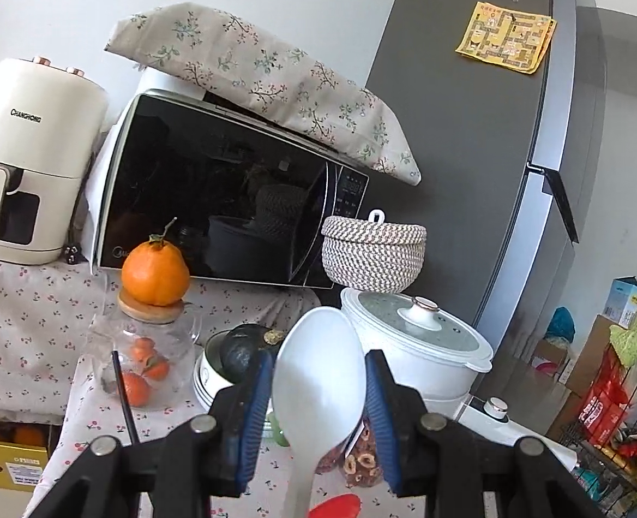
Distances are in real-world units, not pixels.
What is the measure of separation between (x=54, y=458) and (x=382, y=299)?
0.475 meters

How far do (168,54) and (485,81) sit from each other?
67.8 centimetres

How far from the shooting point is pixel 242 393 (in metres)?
0.092

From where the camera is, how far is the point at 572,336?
198.6 cm

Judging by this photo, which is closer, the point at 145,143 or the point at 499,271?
the point at 145,143

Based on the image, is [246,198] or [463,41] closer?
[246,198]

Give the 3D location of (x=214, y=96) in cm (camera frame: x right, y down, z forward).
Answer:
(-14.2, -22.5, 41.1)

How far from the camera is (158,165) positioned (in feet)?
1.305

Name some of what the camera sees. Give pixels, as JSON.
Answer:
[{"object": "air fryer", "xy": [25, 161]}, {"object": "white spoon", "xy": [318, 396]}]

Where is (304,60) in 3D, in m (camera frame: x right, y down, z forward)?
(-0.022, -0.305, 0.452)

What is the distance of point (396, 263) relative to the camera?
1.536ft

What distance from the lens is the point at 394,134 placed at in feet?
1.970

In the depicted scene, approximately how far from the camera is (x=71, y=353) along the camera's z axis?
1.347ft

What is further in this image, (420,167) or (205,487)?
(420,167)

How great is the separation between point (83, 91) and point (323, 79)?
0.370 m

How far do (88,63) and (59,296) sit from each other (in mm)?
498

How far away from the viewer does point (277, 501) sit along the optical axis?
0.909 ft

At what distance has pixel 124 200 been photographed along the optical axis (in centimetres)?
38.4
